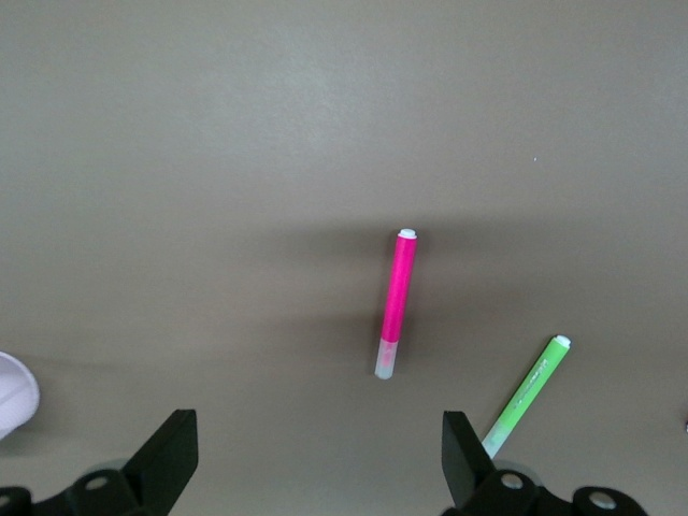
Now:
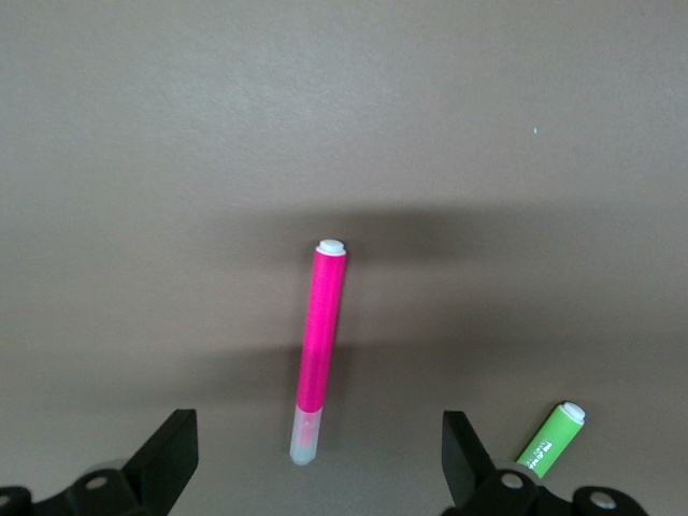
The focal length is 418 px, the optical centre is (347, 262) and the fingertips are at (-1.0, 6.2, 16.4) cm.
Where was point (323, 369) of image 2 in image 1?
[400, 313]
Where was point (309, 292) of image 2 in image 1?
[391, 265]
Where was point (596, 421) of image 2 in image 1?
[579, 347]
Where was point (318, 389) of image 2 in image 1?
[397, 326]
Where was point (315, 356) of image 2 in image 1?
[396, 304]
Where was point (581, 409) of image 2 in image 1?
[568, 338]
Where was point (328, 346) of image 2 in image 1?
[404, 299]
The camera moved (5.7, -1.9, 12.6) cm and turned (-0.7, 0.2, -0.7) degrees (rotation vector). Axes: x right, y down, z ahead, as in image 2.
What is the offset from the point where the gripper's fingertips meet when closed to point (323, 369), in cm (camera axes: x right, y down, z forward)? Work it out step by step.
Match in image 1: (400, 313)
Lens distortion: small
Corrected for the turn = (400, 313) rotated by (0.7, -0.2, 0.7) degrees = (398, 308)
Parallax in x = 398 − 323 = 75 px
Pixels from centre = 398 − 347 = 51 px
Depth = (focal length × move right − pixels from centre × move ahead) ÷ parallax = (418 × 5.7 − 51 × 12.6) ÷ 75 = (2382.6 − 642.6) ÷ 75 = 1740 ÷ 75 = 23.2 cm
Right of the camera = (x − centre x) × depth ÷ focal length = (323 − 347) × 23.2 ÷ 418 = -1.3 cm
Down from the camera = (y − centre y) × depth ÷ focal length = (369 − 262) × 23.2 ÷ 418 = 5.9 cm
From the fingertips = (right, down, depth) − fingertips = (-1.3, 5.9, 23.2) − (-1.0, 6.2, 16.4) = (-0.3, -0.3, 6.8) cm
Is that point where the fingertips would close? no
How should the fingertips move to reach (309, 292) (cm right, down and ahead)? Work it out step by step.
Match in image 1: (391, 265)
Lens distortion: small
Corrected for the turn = (391, 265) rotated by (0.7, -0.2, 0.7) degrees = (390, 260)
Parallax in x = 390 − 309 = 81 px
Pixels from centre = 390 − 347 = 43 px
Depth = (focal length × move right − pixels from centre × move ahead) ÷ parallax = (418 × 5.7 − 43 × 12.6) ÷ 81 = (2382.6 − 541.8) ÷ 81 = 1840.8 ÷ 81 = 22.7 cm
Right of the camera = (x − centre x) × depth ÷ focal length = (309 − 347) × 22.7 ÷ 418 = -2.1 cm
Down from the camera = (y − centre y) × depth ÷ focal length = (292 − 262) × 22.7 ÷ 418 = 1.6 cm
From the fingertips = (right, down, depth) − fingertips = (-2.1, 1.6, 22.7) − (-1.0, 6.2, 16.4) = (-1.1, -4.6, 6.3) cm
Is that point where the fingertips would close? no
